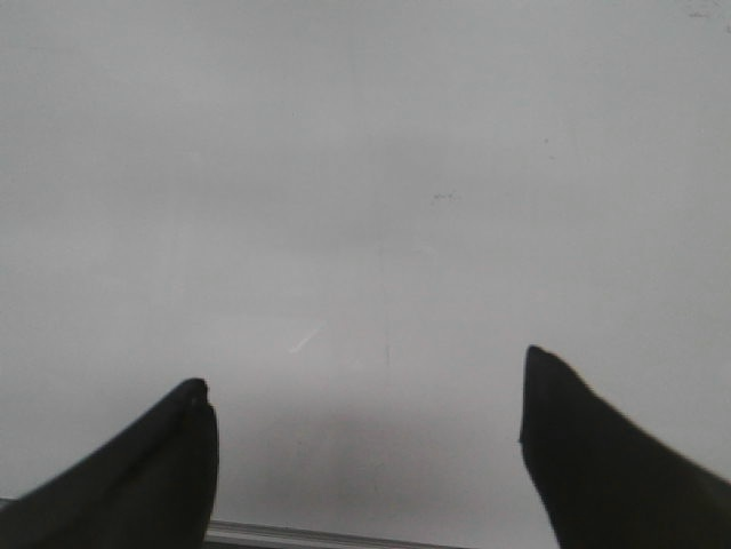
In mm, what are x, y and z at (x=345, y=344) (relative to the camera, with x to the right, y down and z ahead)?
(-9, 47, 318)

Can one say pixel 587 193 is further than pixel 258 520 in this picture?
No

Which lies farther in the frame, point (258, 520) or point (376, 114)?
point (258, 520)

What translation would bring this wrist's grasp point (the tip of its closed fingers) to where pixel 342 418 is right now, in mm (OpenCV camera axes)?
(-15, 63, 224)

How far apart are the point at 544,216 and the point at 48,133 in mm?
246

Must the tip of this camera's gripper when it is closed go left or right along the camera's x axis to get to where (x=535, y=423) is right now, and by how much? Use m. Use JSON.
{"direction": "right", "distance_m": 0.031}

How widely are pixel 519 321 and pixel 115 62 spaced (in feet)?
0.78

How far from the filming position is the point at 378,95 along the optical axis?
0.842ft

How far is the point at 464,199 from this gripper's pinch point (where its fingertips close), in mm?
177

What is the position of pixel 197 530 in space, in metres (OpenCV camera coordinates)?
(-0.030, 0.049, 0.103)

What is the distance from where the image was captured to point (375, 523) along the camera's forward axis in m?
0.38

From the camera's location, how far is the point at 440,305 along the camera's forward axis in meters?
0.30

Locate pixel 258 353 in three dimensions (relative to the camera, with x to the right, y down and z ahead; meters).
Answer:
(-0.060, 0.053, 0.324)

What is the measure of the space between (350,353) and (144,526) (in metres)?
0.24

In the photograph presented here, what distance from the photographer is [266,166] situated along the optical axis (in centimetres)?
27.5

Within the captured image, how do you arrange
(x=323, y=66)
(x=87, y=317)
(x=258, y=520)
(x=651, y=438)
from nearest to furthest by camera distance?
(x=651, y=438) < (x=323, y=66) < (x=87, y=317) < (x=258, y=520)

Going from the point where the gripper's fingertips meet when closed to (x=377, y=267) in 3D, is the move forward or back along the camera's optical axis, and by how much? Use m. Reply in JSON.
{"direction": "forward", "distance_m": 0.178}

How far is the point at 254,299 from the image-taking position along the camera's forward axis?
1.012 ft

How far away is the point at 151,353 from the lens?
13.00 inches

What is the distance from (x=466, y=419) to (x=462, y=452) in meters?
0.03

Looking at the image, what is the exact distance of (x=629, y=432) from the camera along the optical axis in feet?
0.28

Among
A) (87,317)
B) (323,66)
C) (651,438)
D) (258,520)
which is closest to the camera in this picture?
(651,438)

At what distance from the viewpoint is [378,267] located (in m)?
0.29

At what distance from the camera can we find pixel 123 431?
0.09 metres

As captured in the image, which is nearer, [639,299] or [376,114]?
[376,114]

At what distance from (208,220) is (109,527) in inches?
9.08

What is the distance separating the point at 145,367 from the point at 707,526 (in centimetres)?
32.1
